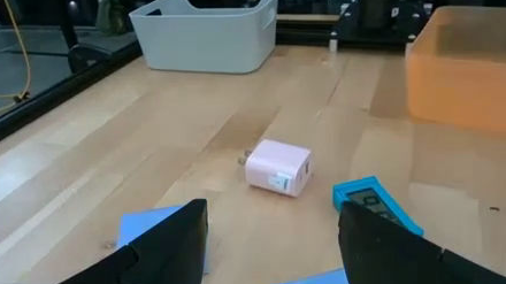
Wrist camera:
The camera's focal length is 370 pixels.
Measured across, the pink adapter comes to 5.3 cm.
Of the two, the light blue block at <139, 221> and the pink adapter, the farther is the pink adapter.
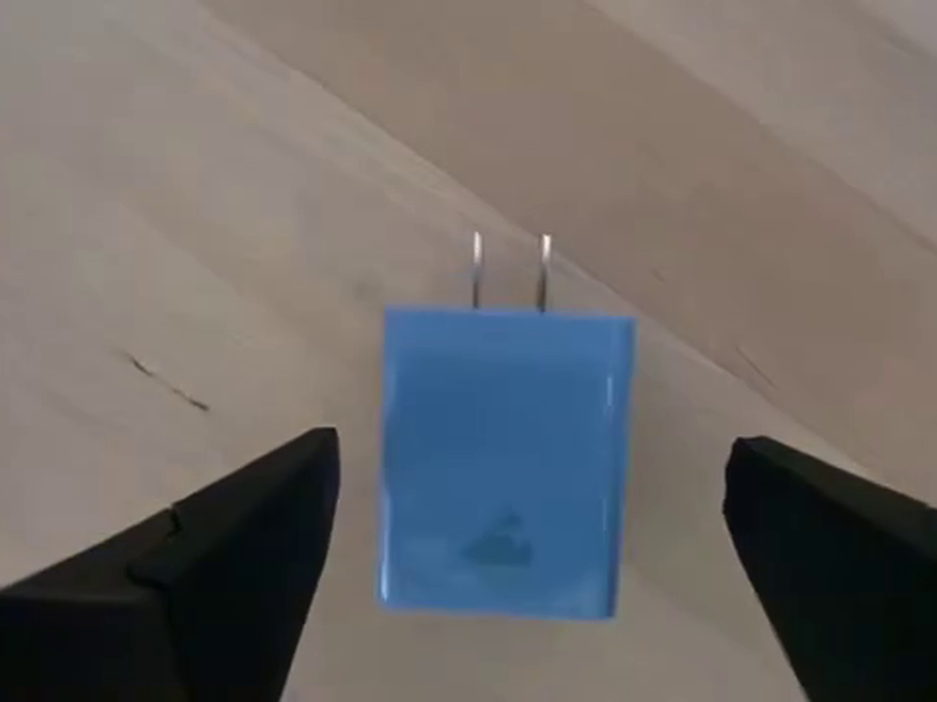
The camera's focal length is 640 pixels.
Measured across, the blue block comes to 4.4 cm.
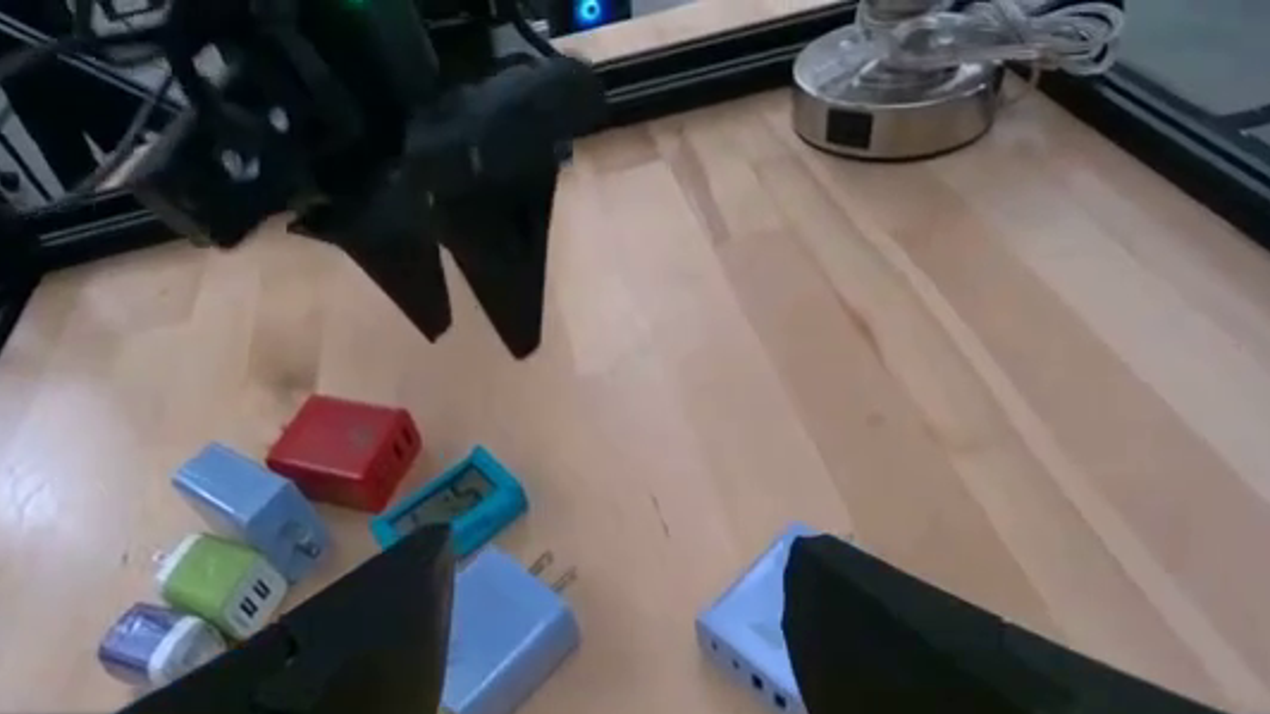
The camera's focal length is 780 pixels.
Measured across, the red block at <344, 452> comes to 6.2 cm.
